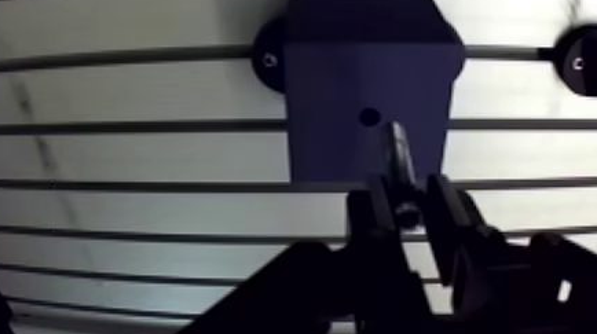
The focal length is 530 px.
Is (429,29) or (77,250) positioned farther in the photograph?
(77,250)

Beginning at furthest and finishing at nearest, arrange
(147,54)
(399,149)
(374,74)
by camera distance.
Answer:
(147,54) → (374,74) → (399,149)

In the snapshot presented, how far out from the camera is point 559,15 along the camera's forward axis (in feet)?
0.880

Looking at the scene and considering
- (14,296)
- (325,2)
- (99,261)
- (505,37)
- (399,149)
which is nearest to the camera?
(399,149)

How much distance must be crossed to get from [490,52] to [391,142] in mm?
136

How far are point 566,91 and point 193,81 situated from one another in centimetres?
23.0

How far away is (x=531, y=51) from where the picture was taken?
0.290 metres

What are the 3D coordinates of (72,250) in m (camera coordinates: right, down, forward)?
(-0.188, 0.071, 0.408)

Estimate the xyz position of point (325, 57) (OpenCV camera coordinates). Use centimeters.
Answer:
(1.1, -4.6, 21.8)

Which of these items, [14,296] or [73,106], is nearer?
[73,106]

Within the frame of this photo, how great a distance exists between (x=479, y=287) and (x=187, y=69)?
0.230 meters

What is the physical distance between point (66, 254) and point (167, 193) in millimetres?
128

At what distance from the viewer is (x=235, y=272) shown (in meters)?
0.409

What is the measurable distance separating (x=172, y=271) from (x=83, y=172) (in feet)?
0.367

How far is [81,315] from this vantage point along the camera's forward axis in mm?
467

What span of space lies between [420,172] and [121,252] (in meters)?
0.260

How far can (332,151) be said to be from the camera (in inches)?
9.71

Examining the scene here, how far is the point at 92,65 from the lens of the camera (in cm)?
30.2

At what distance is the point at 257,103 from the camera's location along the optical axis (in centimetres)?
31.4

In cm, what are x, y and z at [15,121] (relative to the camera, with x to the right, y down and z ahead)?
(-19.6, -3.0, 32.8)

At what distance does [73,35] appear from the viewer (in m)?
0.288

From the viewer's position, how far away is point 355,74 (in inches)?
8.77

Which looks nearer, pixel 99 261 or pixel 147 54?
pixel 147 54
